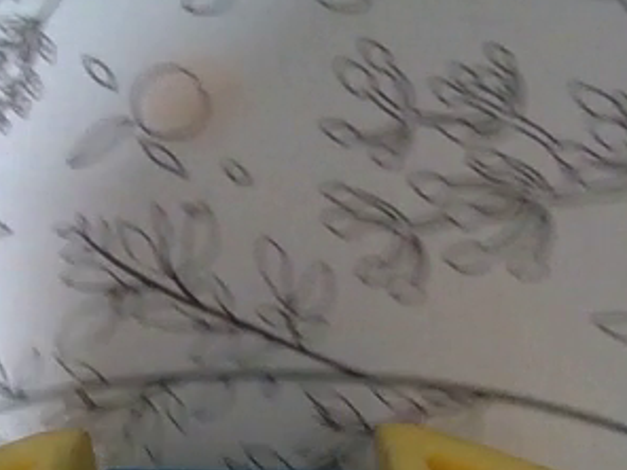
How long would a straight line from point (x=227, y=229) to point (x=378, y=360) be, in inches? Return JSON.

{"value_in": 0.9}

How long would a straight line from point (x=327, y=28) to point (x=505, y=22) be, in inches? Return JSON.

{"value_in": 0.8}

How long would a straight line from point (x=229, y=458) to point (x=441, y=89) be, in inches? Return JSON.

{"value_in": 2.0}

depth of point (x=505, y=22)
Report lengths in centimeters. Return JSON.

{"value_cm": 9.6}

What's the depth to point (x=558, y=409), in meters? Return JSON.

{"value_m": 0.101}

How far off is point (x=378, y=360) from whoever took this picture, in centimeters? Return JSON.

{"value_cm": 10.1}

